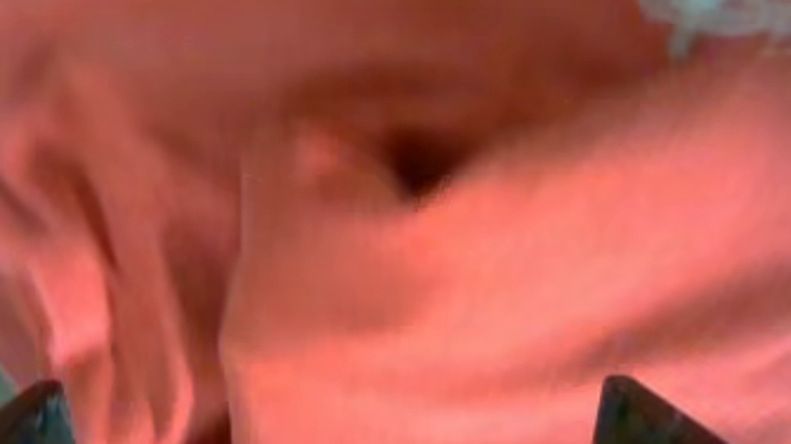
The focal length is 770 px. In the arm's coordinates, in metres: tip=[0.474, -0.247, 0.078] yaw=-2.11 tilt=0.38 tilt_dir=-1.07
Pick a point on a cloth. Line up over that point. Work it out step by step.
Cloth: at (324, 197)
Spot straight below the gripper: (301, 342)
Gap right in the image ≈ 0.002 m
Gap up in the image ≈ 0.024 m
Image right, in the arm's axes = (cos(yaw), sin(yaw)) = (cos(-2.11), sin(-2.11)) = (-0.513, -0.858)
Image up, in the arm's axes = (-sin(yaw), cos(yaw)) = (0.858, -0.513)
Move = gap right × image right + gap up × image up = 0.002 × (-0.513, -0.858) + 0.024 × (0.858, -0.513) = (0.020, -0.014) m
Goal = tip + move = (0.474, -0.247) + (0.020, -0.014) = (0.494, -0.261) m
Distance to move = √(0.020² + (-0.014)²) = 0.024 m
Lined up to begin with (within 0.02 m)? 0.024 ≥ 0.02, so no
